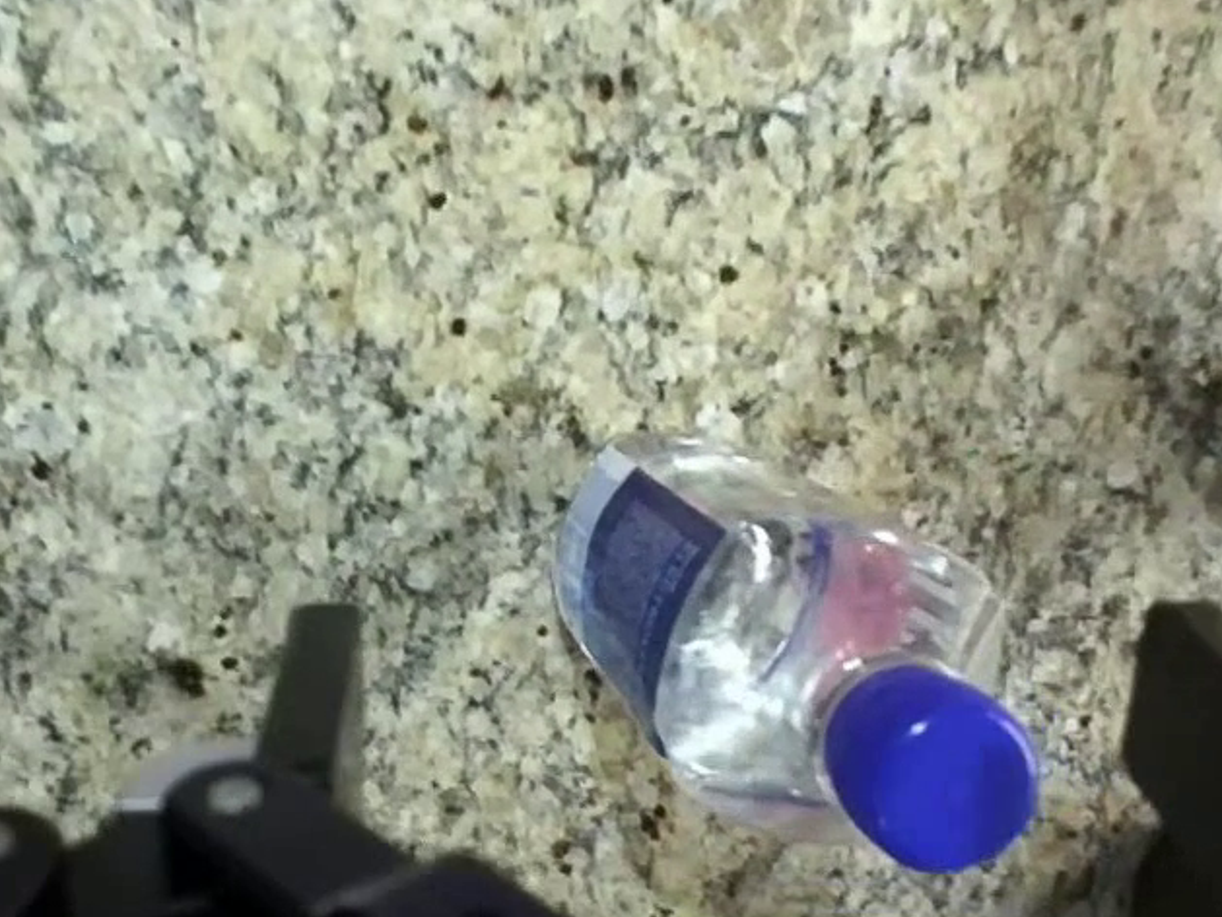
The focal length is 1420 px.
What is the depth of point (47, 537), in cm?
37.5
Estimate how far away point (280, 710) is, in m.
0.13
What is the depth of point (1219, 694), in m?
0.14
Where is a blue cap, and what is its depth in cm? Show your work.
Position in the image: (925, 743)
Opposite edges: (850, 687), (1007, 844)
Apparent span = √((1007 - 850)² + (844 - 687)²) = 222 px
Actual span ≈ 3.4 cm
Depth = focal length · actual span / apparent span = 1420 · 3.4 / 222 = 21.7 cm
